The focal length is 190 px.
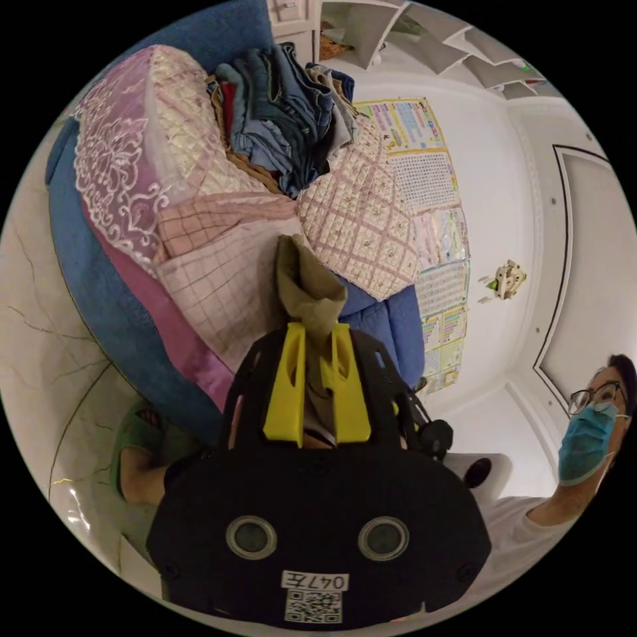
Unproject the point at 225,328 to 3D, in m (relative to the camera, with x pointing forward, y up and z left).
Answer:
(0.305, -0.006, 0.172)

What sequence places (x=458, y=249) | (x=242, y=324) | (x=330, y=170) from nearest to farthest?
(x=242, y=324), (x=330, y=170), (x=458, y=249)

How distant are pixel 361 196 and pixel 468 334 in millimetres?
3206

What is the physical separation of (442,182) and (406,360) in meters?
2.316

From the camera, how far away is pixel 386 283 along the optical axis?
1553 mm

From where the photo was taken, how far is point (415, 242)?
150.8 cm

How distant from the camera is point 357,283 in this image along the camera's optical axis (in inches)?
57.13

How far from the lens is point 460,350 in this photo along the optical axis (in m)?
3.090

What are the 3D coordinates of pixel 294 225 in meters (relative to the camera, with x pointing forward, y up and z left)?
(0.966, 0.564, 0.158)

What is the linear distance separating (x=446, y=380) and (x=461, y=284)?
91.15 inches

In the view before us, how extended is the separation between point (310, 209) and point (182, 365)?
119.9cm

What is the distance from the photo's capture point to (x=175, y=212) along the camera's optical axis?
21.6cm

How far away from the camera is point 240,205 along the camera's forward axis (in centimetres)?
40.3

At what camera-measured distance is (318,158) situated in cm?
67.8

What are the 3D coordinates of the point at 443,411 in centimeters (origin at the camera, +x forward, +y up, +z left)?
(405.7, -233.3, -326.1)

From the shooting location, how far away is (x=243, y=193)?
17.50 inches

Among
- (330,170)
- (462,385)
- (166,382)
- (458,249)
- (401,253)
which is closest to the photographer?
(166,382)

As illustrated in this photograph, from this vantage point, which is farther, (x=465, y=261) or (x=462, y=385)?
(x=462, y=385)

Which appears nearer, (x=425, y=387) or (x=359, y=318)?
(x=359, y=318)

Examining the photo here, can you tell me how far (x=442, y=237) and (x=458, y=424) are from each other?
4.491 meters

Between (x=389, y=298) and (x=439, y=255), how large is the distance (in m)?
1.211

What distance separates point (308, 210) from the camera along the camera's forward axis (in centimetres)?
112.3

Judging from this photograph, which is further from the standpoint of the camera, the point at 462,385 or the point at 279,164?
the point at 462,385
